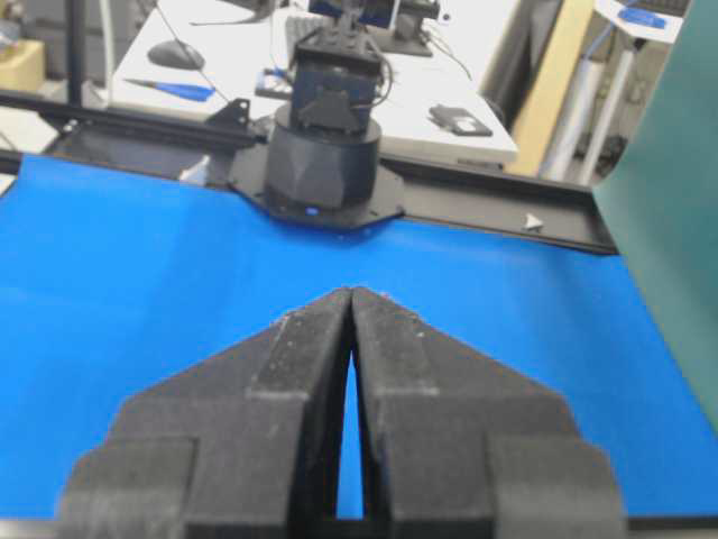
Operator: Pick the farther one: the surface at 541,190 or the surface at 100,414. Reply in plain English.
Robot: The more distant is the surface at 541,190.
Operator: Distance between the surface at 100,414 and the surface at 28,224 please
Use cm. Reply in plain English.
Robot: Close to 25.8 centimetres.
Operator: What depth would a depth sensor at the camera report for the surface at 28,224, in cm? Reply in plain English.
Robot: 67.8 centimetres or so.
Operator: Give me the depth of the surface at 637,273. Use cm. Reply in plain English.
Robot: Close to 81.4 centimetres.
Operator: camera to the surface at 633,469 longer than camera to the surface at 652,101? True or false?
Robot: false
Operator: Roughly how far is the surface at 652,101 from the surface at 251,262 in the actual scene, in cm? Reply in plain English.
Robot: 54.0 centimetres
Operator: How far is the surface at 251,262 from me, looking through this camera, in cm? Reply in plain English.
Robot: Depth: 70.7 centimetres.
